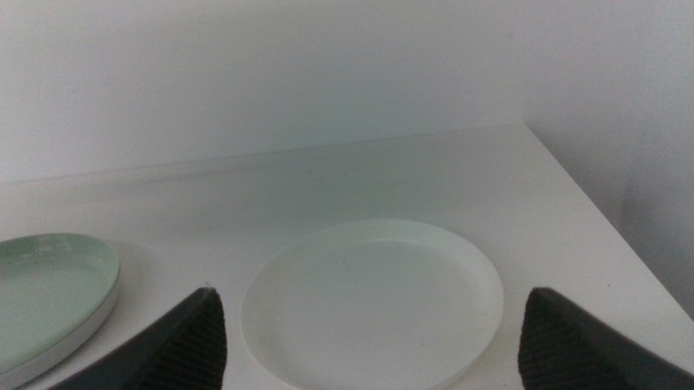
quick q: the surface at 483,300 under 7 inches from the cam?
Nope.
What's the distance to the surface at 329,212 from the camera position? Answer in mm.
497 millimeters.
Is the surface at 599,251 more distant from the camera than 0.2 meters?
Yep.
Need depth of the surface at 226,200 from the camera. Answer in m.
0.547 meters.
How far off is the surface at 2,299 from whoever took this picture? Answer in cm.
42.2 centimeters.
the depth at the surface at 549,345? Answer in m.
0.103 meters.
